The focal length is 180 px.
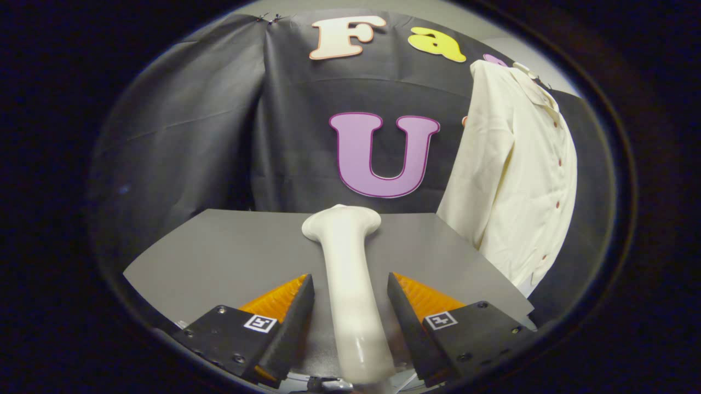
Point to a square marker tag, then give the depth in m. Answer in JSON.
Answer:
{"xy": [259, 323], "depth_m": 0.059}

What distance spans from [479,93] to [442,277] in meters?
0.30

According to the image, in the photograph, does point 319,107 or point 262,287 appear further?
point 319,107

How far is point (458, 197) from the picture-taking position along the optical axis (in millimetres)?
250

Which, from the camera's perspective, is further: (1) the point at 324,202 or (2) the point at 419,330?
(1) the point at 324,202

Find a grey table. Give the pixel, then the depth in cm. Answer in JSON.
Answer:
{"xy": [229, 251], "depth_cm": 20.2}

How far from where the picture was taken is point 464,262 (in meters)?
0.19

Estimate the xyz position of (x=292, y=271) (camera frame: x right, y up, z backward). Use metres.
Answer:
(-0.071, -0.088, -0.183)

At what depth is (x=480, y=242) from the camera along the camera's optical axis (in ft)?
0.70

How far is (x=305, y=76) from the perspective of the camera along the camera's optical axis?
1.280 feet

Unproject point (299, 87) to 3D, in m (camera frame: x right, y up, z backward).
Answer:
(-0.164, 0.399, -0.406)

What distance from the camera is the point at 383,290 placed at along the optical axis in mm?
159

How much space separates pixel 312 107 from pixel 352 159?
0.713ft

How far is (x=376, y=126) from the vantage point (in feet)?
1.48

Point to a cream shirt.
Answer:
[515, 180]

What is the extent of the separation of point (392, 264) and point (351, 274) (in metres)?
0.08

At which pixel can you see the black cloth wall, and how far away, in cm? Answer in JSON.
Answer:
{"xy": [219, 137], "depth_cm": 30.2}

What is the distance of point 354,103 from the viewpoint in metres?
0.43

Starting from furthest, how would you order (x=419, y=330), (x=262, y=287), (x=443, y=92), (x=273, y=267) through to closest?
(x=443, y=92) → (x=273, y=267) → (x=262, y=287) → (x=419, y=330)

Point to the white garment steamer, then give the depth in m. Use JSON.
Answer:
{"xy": [350, 273], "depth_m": 0.142}

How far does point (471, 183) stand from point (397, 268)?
0.17 m

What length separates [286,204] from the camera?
518mm
